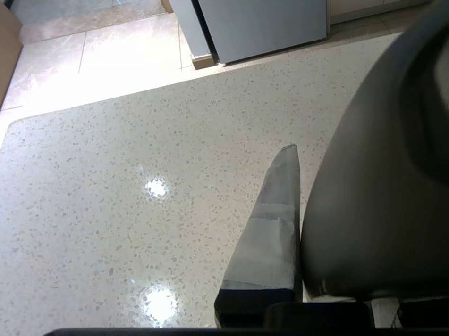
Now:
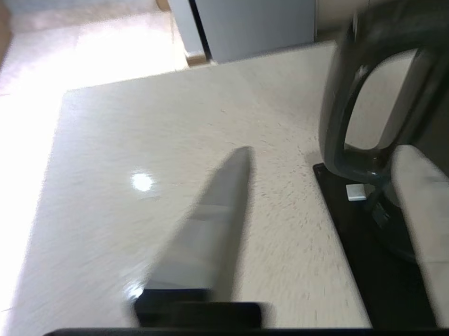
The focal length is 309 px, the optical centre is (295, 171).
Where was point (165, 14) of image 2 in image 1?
[170, 16]
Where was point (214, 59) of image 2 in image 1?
[221, 60]
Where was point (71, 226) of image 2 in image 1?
[12, 304]
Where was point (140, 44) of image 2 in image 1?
[146, 49]
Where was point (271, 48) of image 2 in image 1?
[280, 47]
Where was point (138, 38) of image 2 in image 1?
[144, 43]
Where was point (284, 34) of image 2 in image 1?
[294, 31]
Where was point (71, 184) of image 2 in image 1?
[18, 245]
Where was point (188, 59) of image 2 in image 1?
[194, 61]
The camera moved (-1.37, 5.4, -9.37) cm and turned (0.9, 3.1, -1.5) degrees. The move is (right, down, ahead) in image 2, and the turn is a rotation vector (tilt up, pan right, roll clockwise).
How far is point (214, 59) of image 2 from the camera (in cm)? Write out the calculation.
In image 1: (221, 60)
Lens distortion: small
Without the rotation = (221, 60) rotated by (-0.9, -3.1, 1.5) degrees = (206, 62)
Disparity in x = 206 − 214 = -8 px, too small to triangulate
Depth by eye ≈ 174.2 cm
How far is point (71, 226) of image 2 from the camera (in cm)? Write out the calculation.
In image 1: (12, 304)
Lens distortion: small
Without the rotation = (12, 304) rotated by (-0.9, -3.1, 1.5) degrees = (-26, 309)
Disparity in x = -26 − 71 = -97 px
Pixels from centre = -26 − 295 = -321 px
Depth = (focal length × move right − pixels from centre × move ahead) ÷ disparity = (309 × (-1.37) − (-321) × (-9.37)) ÷ (-97) = (-423.33 − 3007.77) ÷ (-97) = -3431.1 ÷ (-97) = 35.4 cm
